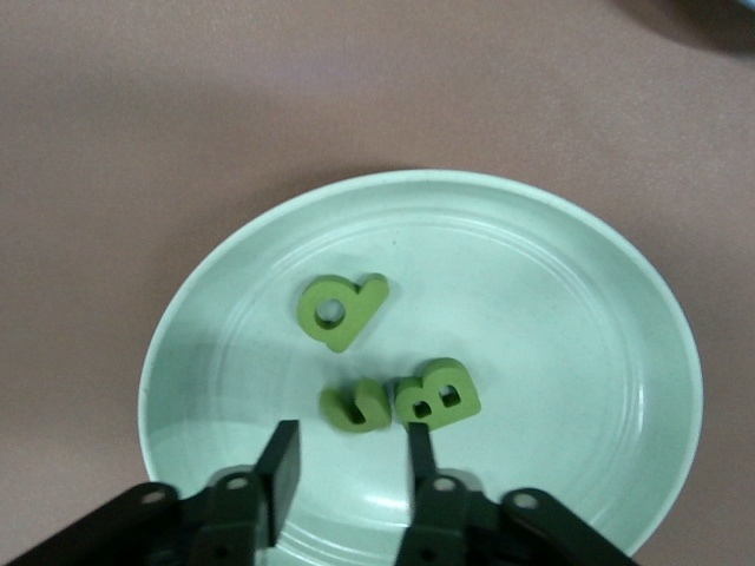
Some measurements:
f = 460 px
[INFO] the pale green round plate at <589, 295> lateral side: Right.
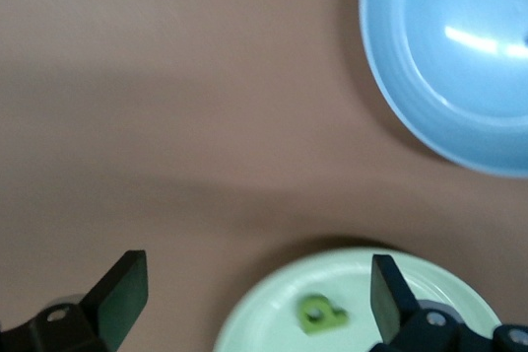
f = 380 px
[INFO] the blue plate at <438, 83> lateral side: Right.
